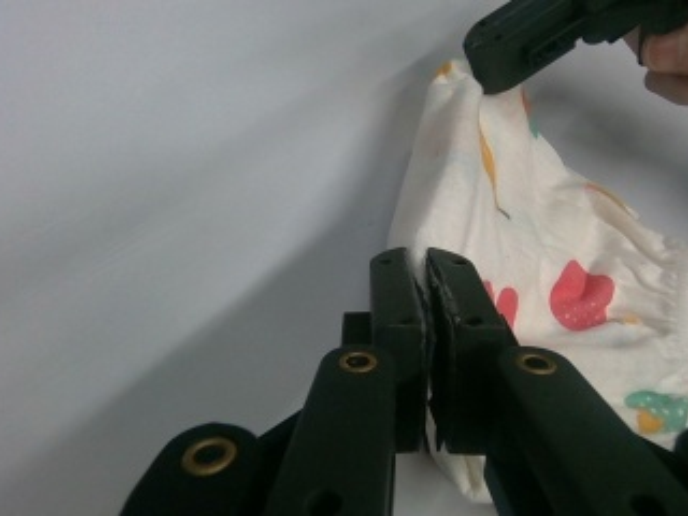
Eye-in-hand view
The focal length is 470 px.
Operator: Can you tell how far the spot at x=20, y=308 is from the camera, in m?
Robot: About 0.121 m
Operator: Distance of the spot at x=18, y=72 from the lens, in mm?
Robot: About 156 mm
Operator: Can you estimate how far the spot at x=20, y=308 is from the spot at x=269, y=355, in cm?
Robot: About 6.3 cm
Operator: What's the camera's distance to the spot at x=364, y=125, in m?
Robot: About 0.195 m
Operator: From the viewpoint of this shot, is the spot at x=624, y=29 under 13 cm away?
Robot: No
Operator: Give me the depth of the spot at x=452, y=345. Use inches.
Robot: About 3.0 in
